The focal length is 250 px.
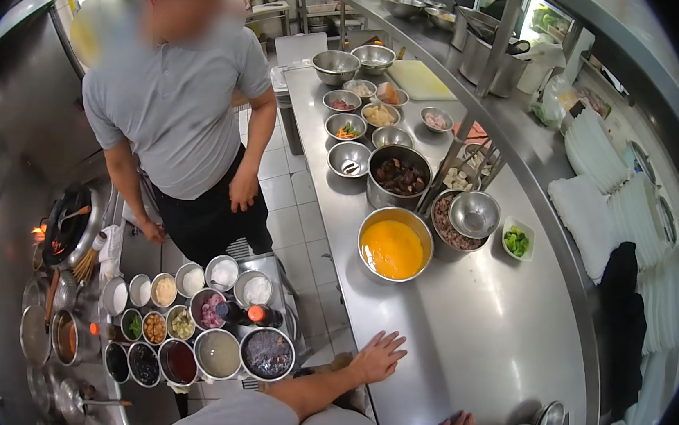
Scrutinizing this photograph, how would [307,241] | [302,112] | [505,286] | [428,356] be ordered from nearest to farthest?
[428,356] < [505,286] < [302,112] < [307,241]

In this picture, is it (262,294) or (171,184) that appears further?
(262,294)

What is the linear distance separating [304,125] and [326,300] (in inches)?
41.60

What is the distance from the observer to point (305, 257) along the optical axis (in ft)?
5.46

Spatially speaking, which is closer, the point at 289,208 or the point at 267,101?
the point at 267,101

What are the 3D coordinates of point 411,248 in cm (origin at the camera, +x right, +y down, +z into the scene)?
(20.1, 9.8, 67.7)

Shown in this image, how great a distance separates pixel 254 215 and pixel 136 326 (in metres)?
0.77

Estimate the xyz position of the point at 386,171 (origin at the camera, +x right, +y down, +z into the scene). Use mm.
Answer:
(152, -133, 798)

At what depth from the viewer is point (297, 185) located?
6.488ft

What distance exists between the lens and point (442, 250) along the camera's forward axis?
2.384 feet

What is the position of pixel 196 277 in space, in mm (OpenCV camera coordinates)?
(-507, 227, 768)

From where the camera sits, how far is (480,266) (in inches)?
27.74

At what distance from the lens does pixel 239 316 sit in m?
0.63

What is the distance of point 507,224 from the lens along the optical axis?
0.75 metres

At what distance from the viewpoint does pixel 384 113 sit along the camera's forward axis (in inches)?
37.84

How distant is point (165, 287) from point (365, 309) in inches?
27.79

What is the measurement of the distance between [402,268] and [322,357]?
103.2cm

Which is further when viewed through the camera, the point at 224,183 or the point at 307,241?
the point at 307,241

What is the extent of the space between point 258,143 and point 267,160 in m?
1.46

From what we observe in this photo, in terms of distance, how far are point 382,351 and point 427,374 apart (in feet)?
0.54

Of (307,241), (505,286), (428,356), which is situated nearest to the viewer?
(428,356)

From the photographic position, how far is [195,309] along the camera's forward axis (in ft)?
2.19

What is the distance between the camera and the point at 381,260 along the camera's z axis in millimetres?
673
